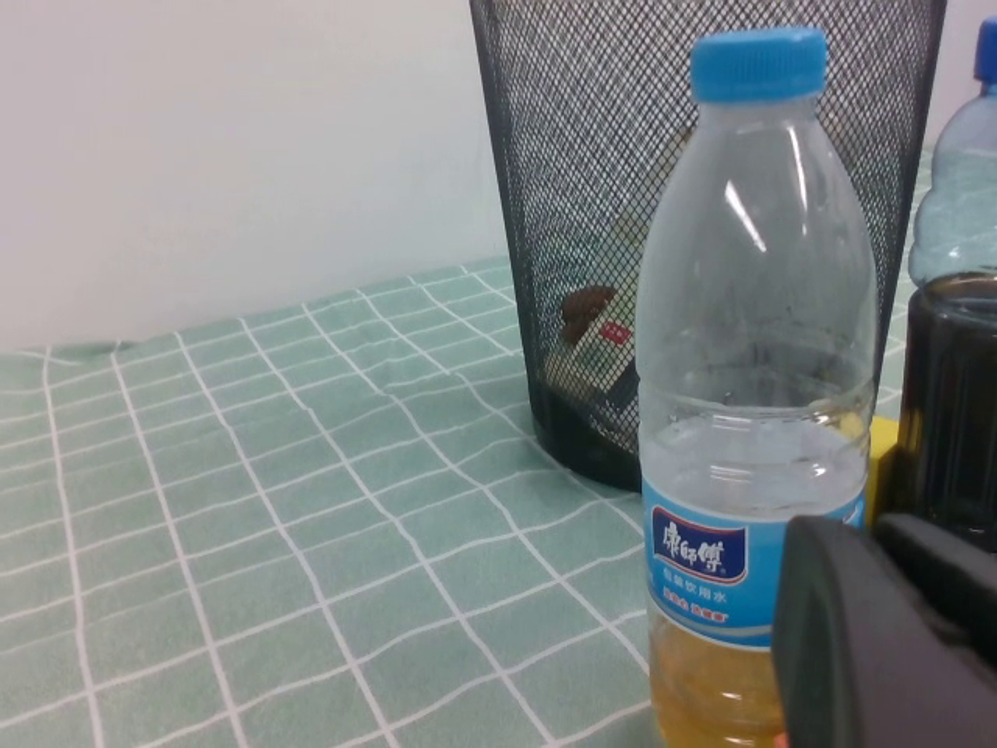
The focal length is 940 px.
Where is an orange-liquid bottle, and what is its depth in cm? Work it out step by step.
Location: (757, 468)
Endpoints: (639, 388), (874, 388)
Size in pixels = 874 - 639 = 235 px
Physical size ≈ 6.1 cm
Distance = focal length · physical size / size in pixels = 940 · 6.1 / 235 = 24.4 cm
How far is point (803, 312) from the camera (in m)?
0.234
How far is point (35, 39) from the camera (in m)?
0.618
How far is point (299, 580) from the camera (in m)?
0.423
